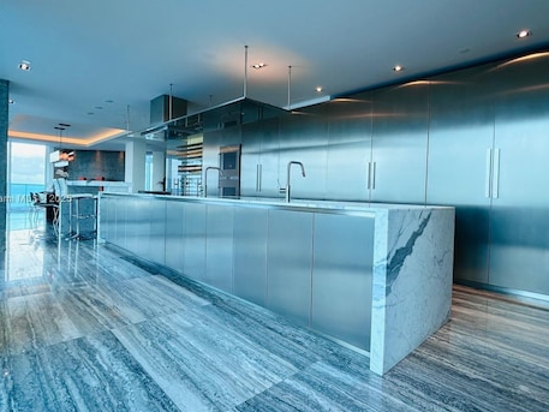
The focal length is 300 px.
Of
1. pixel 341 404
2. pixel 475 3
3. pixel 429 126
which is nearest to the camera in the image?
pixel 341 404

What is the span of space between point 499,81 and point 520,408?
3296 mm

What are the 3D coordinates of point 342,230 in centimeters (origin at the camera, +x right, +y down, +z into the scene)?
(46, 15, 191)

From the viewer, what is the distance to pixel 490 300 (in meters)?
2.96

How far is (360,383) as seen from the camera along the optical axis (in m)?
1.62

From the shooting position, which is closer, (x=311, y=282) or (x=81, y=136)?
(x=311, y=282)

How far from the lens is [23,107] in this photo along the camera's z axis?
7.09 metres

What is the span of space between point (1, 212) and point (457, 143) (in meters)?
6.77

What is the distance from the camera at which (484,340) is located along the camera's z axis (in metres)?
2.10

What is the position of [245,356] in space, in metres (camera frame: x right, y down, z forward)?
(-0.16, 0.93, 1.93)

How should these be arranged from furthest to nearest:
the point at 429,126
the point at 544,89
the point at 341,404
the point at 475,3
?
the point at 429,126 → the point at 544,89 → the point at 475,3 → the point at 341,404

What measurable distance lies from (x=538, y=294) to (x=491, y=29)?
2.73m

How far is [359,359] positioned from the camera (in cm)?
185

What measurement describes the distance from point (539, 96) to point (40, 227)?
9992mm

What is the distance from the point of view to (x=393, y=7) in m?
2.51

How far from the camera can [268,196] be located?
5.93m

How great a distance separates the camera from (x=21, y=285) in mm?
3395

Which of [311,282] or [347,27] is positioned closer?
[311,282]

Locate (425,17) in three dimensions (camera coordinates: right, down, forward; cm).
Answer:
(141, -174, 260)

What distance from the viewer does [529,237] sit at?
2.96 meters

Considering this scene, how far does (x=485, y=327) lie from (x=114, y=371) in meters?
2.67

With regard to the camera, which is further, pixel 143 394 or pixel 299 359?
pixel 299 359

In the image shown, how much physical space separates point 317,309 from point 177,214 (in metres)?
2.22
